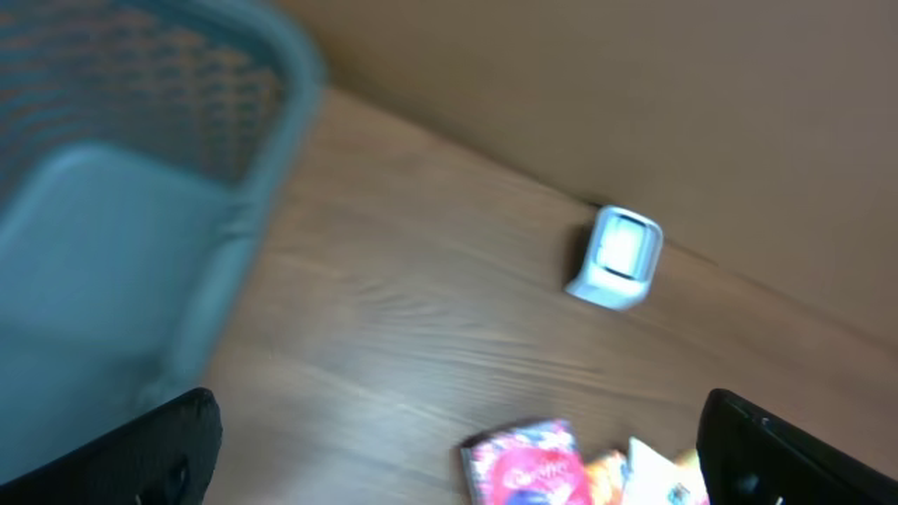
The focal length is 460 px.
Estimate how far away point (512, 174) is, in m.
0.71
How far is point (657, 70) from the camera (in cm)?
50.8
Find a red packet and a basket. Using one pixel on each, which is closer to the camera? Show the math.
Red packet: pixel (522, 458), depth: about 50.5 cm
Basket: pixel (160, 90), depth: about 40.2 cm
Depths: 40.2 < 50.5
Closer to the camera: basket
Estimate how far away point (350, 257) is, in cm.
58.0
